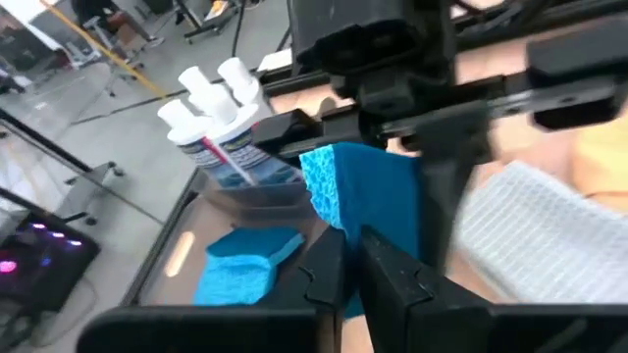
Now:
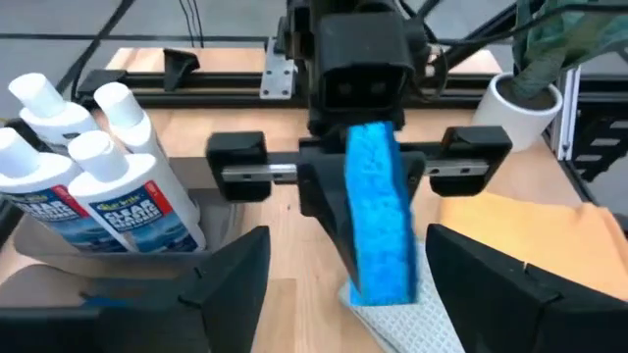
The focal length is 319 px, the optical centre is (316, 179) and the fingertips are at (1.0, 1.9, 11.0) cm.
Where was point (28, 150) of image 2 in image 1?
[188, 113]
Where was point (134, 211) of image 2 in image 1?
[249, 150]
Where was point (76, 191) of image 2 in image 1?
[210, 135]
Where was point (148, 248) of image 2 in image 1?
[267, 185]
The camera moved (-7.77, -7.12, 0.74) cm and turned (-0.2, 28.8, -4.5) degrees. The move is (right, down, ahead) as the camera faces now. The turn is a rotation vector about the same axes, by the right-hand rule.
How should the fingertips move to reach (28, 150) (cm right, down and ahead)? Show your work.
In image 1: (188, 113)
Lens distortion: small
With the camera's turn undone = (188, 113) rotated by (0.2, -28.8, 4.5) degrees = (-63, 59)
Parallax in x = -63 - 28 = -91 px
Pixels from centre = -63 - 316 = -379 px
Depth = (focal length * move right - pixels from centre * move ahead) / parallax = (319 * (-7.77) - (-379) * 0.74) / (-91) = (-2478.63 - (-280.46)) / (-91) = -2198.17 / (-91) = 24.2 cm
Right of the camera ~ -22.1 cm
Down from the camera ~ -2.3 cm
Offset = (right, down, depth) - fingertips = (-22.1, -2.3, 24.2) - (1.0, 1.9, 11.0) = (-23.1, -4.2, 13.2) cm
Is that point where the fingertips would close? no
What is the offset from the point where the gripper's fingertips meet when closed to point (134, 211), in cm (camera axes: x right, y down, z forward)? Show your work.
In image 1: (249, 150)
Lens distortion: small
With the camera's turn undone = (249, 150) rotated by (0.2, -28.8, 4.5) degrees = (46, 126)
Parallax in x = 46 - 134 = -88 px
Pixels from centre = 46 - 316 = -270 px
Depth = (focal length * move right - pixels from centre * move ahead) / parallax = (319 * (-7.77) - (-270) * 0.74) / (-88) = (-2478.63 - (-199.8)) / (-88) = -2278.83 / (-88) = 25.9 cm
Right of the camera = (x - centre x) * depth / focal length = (134 - 316) * 25.9 / 319 = -14.8 cm
Down from the camera = (y - centre y) * depth / focal length = (211 - 179) * 25.9 / 319 = 2.6 cm
Offset = (right, down, depth) - fingertips = (-14.8, 2.6, 25.9) - (1.0, 1.9, 11.0) = (-15.8, 0.7, 14.9) cm
Is that point where the fingertips would close? no
